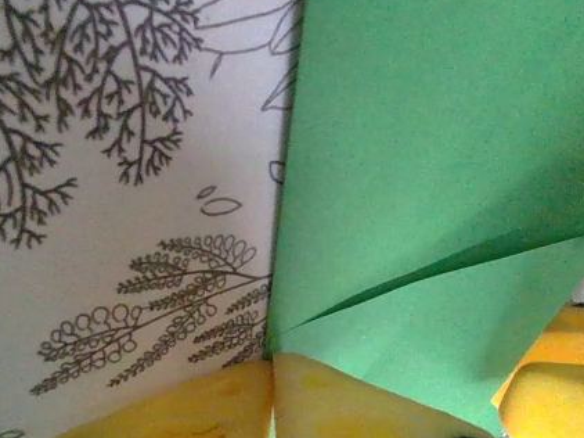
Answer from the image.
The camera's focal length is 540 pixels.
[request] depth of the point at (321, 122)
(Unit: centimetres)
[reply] approx. 7.7 centimetres
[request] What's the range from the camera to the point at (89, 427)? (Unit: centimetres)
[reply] approx. 6.9 centimetres
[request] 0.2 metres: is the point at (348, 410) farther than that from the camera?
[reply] no
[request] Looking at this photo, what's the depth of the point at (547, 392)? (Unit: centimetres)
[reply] approx. 11.2 centimetres
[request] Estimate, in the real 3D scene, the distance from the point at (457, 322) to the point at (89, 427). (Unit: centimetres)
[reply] approx. 8.3 centimetres
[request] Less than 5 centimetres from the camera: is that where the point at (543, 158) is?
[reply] no
